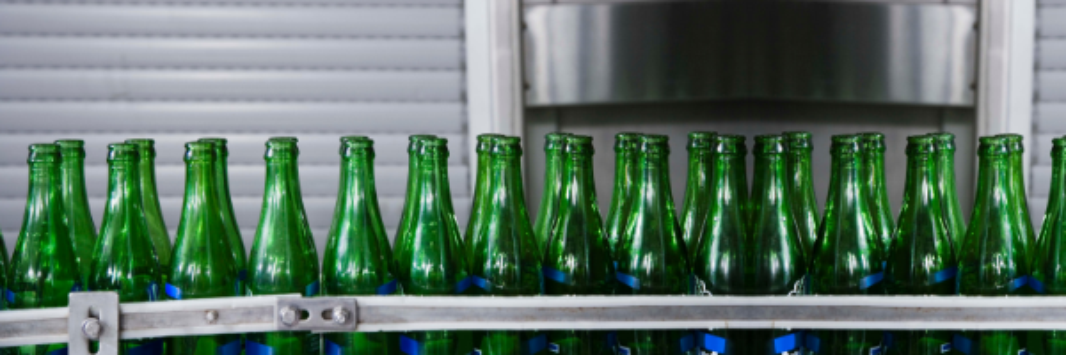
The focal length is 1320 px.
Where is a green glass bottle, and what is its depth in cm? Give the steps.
Position in the image: (228, 208)
Edges: (215, 139), (244, 291)
Size in the image = sqrt((244 - 215)**2 + (291 - 139)**2) = 155 px
Physical size ~ 12.8 cm
Depth = focal length * physical size / size in the image = 1320 * 12.8 / 155 = 109.0 cm
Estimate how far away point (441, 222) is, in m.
1.033
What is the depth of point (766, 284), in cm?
101.9
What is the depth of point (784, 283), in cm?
102.3
